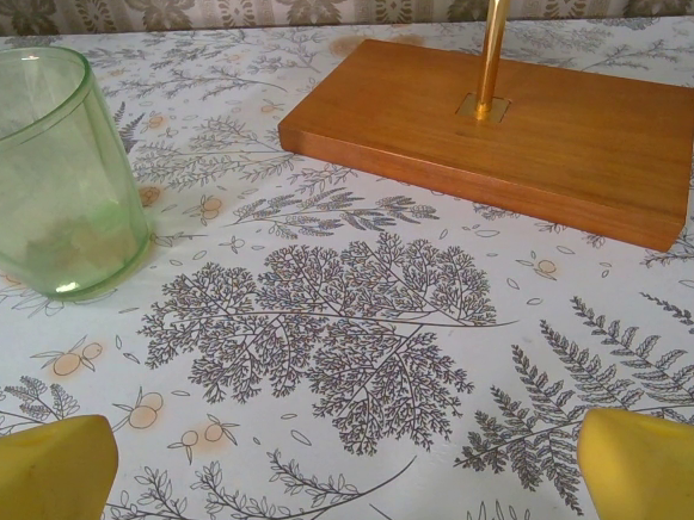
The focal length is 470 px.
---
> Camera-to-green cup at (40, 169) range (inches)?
6.5 inches
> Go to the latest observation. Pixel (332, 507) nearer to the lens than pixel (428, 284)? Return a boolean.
true
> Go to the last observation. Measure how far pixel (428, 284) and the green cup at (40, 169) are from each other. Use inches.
6.3 inches
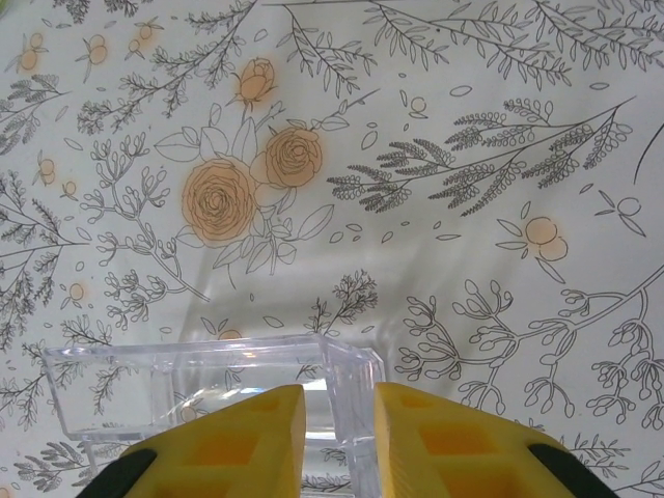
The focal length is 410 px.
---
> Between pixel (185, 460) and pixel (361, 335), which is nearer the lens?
pixel (185, 460)
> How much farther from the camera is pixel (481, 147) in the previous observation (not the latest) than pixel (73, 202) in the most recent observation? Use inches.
1.4 inches
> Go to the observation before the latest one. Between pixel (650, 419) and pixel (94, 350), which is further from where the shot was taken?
pixel (94, 350)
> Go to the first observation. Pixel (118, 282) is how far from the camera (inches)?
8.9 inches
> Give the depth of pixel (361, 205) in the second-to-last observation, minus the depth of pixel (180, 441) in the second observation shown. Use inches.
7.2 inches
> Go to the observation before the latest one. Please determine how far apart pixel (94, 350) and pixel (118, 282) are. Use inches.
1.4 inches
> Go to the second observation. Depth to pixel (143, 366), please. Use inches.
7.9 inches
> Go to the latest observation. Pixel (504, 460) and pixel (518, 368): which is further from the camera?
pixel (518, 368)
